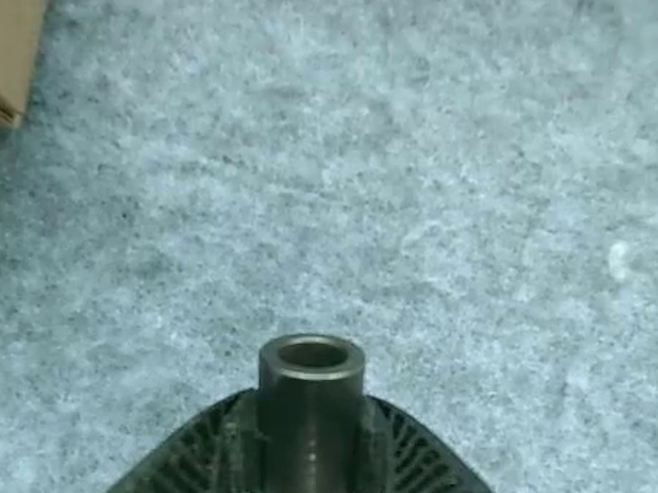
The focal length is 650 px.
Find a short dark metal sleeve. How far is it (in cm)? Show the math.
Location: (309, 395)
Endpoints: (261, 441), (355, 444)
Apparent span = sqrt((355 - 261)**2 + (444 - 441)**2) = 94 px
Real span ~ 1.6 cm
Distance from the camera = focal length * real span / apparent span = 650 * 1.6 / 94 = 11.1 cm
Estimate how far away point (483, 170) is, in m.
0.160
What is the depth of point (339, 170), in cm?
15.9
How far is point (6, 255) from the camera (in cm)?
15.5
